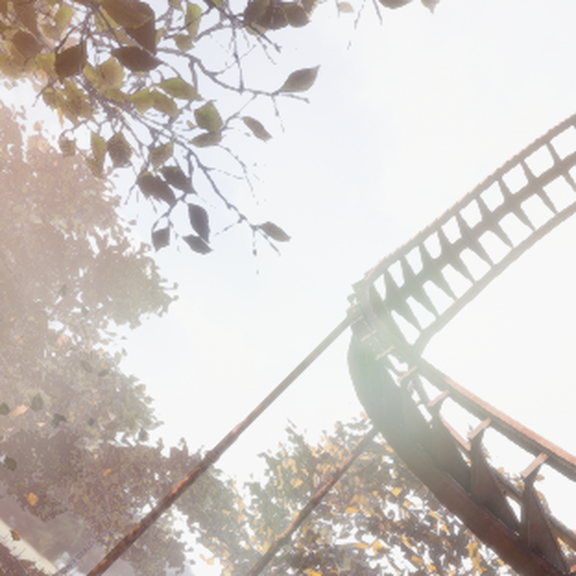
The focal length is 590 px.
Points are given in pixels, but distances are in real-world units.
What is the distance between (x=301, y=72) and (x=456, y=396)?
5.29 m

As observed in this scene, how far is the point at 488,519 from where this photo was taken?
22.8 feet

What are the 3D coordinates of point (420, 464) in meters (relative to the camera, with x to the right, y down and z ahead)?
(1.96, 2.62, 8.31)

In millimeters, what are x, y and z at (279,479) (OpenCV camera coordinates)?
(-686, 22681, 67486)

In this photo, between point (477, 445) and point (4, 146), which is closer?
point (477, 445)

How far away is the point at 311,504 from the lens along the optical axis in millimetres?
10595

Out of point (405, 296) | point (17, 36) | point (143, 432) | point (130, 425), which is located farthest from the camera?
point (130, 425)

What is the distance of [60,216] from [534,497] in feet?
248

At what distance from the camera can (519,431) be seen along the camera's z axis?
6.56 metres

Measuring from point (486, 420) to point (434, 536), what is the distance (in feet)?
99.7

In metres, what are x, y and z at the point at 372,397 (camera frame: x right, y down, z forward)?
(1.56, 2.04, 10.44)

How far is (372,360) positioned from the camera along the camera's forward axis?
34.2 feet

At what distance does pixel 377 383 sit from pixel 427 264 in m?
6.50

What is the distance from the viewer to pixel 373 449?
120 ft

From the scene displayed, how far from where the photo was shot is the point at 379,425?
31.7 ft

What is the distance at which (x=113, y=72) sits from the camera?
1022 cm

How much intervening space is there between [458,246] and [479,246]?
57 cm

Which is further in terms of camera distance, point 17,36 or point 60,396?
point 60,396

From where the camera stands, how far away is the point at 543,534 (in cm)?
647

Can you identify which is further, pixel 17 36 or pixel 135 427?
pixel 135 427

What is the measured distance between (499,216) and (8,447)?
3981 centimetres

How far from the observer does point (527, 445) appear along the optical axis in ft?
21.2

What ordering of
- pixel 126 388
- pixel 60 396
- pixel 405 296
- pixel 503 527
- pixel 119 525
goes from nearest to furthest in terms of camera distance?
pixel 503 527
pixel 405 296
pixel 60 396
pixel 119 525
pixel 126 388
